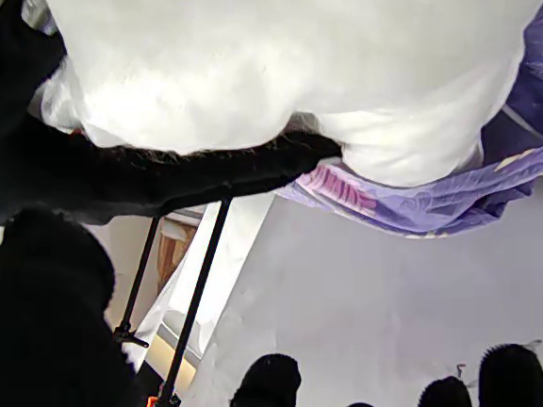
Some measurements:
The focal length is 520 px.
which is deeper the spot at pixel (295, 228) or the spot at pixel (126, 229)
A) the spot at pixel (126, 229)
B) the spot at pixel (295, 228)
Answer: A) the spot at pixel (126, 229)
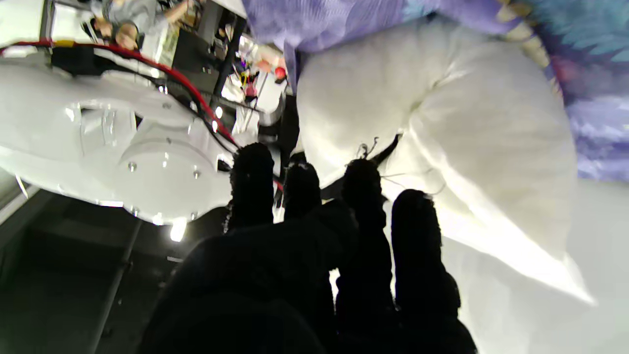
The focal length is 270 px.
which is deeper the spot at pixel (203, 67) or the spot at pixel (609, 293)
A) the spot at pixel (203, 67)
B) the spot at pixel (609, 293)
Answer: A) the spot at pixel (203, 67)
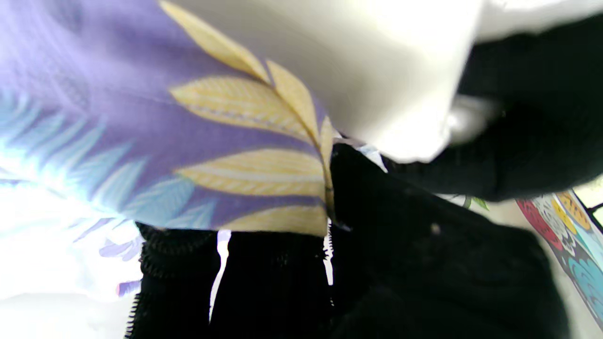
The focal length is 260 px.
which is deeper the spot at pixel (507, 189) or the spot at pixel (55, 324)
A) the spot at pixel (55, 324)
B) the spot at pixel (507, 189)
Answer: A) the spot at pixel (55, 324)
